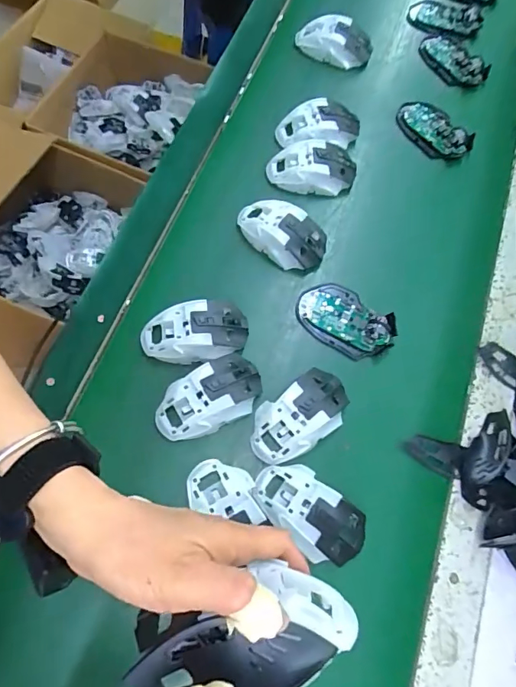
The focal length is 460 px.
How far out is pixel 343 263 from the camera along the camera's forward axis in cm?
57.4

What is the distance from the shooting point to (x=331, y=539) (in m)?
0.440

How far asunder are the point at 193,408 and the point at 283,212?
258 mm

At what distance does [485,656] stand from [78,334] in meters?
0.525

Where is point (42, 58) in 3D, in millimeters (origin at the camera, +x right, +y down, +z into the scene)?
(-689, -913, 1466)

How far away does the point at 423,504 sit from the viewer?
1.571 feet

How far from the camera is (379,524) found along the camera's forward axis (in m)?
0.471

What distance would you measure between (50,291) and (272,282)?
60.6 centimetres

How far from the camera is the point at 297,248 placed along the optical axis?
55.4cm

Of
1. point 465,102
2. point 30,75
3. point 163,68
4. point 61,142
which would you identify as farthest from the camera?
point 30,75

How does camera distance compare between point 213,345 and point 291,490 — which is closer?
point 291,490

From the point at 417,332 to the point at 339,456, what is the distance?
0.565ft

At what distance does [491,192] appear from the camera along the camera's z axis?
620mm

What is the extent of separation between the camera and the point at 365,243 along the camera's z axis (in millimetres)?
586

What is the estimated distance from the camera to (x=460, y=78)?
688mm

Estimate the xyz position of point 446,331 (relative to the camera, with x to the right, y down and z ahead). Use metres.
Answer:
(0.222, -0.014, 0.541)

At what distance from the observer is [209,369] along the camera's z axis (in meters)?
0.481

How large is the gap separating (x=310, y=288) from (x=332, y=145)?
0.212 meters

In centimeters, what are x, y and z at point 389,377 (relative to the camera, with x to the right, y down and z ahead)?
(14.8, 3.8, 51.9)

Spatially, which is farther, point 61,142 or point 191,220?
point 61,142

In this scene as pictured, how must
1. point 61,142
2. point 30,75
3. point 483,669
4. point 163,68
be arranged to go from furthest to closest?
point 30,75 → point 163,68 → point 61,142 → point 483,669

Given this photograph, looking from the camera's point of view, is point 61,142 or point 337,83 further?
point 61,142

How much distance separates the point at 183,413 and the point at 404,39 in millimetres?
689
